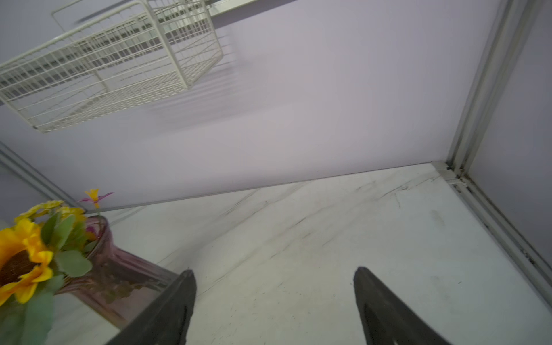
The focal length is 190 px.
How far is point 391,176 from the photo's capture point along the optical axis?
45.5 cm

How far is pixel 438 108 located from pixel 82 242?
0.614 m

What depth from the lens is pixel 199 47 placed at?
0.354 meters

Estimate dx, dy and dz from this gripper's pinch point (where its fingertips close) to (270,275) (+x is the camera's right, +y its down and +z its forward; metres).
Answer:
(-0.004, 0.138, 0.271)

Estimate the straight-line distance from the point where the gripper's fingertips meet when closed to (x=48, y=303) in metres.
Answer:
0.208

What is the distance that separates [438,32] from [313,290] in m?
0.457

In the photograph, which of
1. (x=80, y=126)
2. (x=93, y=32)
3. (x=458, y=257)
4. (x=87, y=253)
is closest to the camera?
(x=87, y=253)

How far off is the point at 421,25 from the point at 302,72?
0.669ft

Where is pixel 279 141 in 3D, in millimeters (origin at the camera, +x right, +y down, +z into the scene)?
(15, -61, 473)

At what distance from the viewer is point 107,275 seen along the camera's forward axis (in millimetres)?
254

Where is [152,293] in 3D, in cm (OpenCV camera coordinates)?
(-18.8, 18.2, 30.2)

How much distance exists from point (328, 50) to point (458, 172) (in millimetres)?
401

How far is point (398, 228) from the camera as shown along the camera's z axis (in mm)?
367

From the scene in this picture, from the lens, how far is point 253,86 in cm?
39.9

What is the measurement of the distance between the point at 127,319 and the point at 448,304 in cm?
46.3

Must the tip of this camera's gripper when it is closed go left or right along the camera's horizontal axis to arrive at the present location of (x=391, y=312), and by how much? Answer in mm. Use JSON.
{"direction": "right", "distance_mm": 41}

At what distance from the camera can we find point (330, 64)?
1.196ft

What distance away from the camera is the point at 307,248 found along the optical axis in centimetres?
38.5

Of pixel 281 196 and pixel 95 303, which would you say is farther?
pixel 281 196

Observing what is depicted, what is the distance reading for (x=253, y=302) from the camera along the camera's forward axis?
33.9 cm

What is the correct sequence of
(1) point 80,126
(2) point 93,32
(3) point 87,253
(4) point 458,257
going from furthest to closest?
1. (1) point 80,126
2. (2) point 93,32
3. (4) point 458,257
4. (3) point 87,253

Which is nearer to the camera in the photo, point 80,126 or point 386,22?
point 386,22

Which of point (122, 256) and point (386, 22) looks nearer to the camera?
point (122, 256)

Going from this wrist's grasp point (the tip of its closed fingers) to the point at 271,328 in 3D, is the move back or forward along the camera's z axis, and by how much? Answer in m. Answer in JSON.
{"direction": "forward", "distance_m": 0.211}

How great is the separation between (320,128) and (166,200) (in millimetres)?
535

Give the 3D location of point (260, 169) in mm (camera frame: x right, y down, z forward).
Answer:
(-34, 3, 530)

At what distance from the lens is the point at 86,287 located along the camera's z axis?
0.240m
